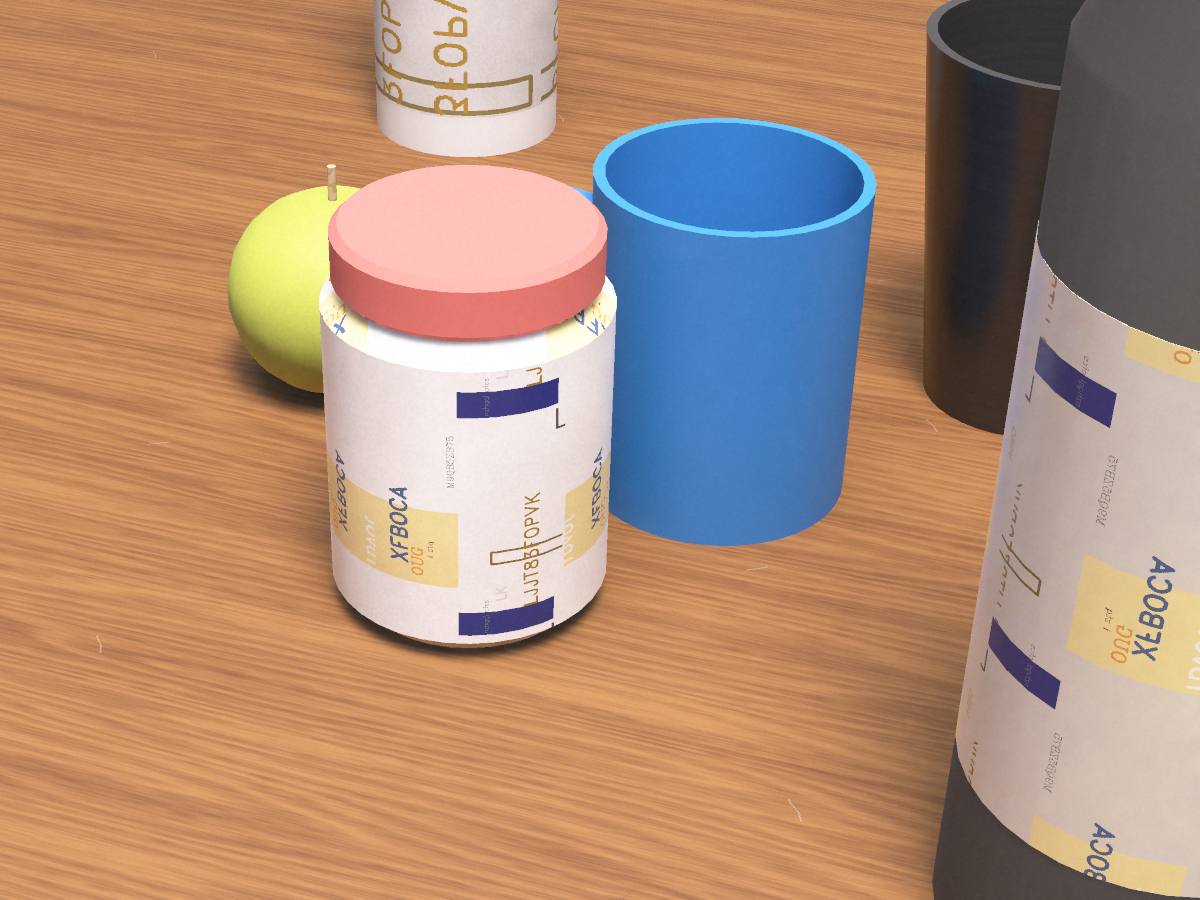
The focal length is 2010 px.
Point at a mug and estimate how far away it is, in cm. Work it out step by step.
Pixel: (732, 324)
Edges: (682, 541), (730, 118)
Apparent span = sqrt((730 - 682)^2 + (541 - 118)^2) = 426 px
Actual span ≈ 11.3 cm
Distance from the camera = focal length * actual span / apparent span = 2010 * 11.3 / 426 = 53.3 cm
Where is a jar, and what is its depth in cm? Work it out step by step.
Pixel: (468, 402)
Edges: (468, 165), (468, 647)
Apparent span = 647 - 165 = 482 px
Actual span ≈ 11.4 cm
Distance from the camera = focal length * actual span / apparent span = 2010 * 11.4 / 482 = 47.5 cm
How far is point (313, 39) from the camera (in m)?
0.82
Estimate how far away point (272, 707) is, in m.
0.46
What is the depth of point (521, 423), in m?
0.45
